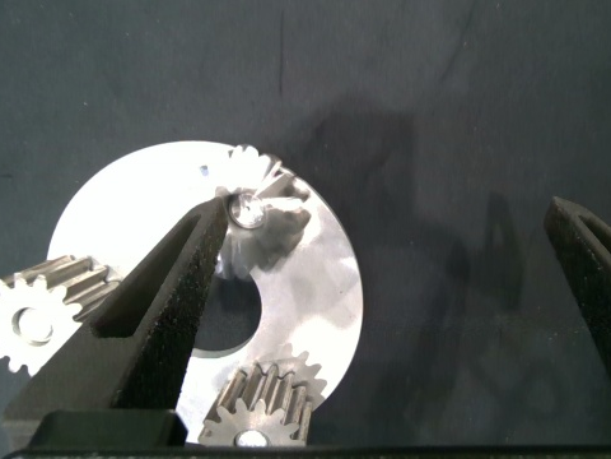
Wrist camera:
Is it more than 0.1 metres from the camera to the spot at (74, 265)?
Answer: Yes
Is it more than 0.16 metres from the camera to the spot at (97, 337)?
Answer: No
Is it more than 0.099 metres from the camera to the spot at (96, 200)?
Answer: Yes
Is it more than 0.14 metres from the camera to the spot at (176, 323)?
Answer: No
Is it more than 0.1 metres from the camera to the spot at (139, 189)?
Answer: Yes
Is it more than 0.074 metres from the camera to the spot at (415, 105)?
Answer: Yes
